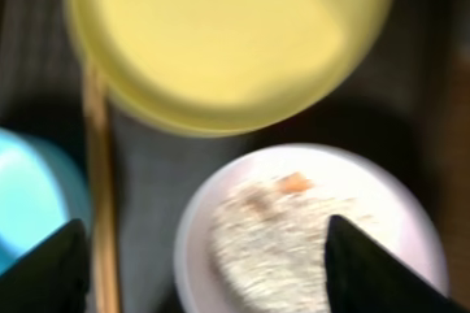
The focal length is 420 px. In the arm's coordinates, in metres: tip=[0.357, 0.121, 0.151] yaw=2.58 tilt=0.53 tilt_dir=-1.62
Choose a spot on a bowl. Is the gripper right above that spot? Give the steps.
Bowl: at (322, 161)
Going straight down, the gripper lands at: (272, 169)
Offset right in the picture ≈ 0.026 m
Offset up in the picture ≈ 0.005 m
Picture right, in the arm's axes = (cos(yaw), sin(yaw)) = (cos(2.58), sin(2.58)) = (-0.846, 0.533)
Picture up, in the arm's axes = (-sin(yaw), cos(yaw)) = (-0.533, -0.846)
Move = offset right × picture right + offset up × picture up = 0.026 × (-0.846, 0.533) + 0.005 × (-0.533, -0.846) = (-0.025, 0.010) m
New position = tip + move = (0.357, 0.121) + (-0.025, 0.010) = (0.332, 0.131) m
Length of the move = √((-0.025)² + 0.010²) = 0.027 m
Lined up (within 0.02 m)? 0.027 ≥ 0.02, so no
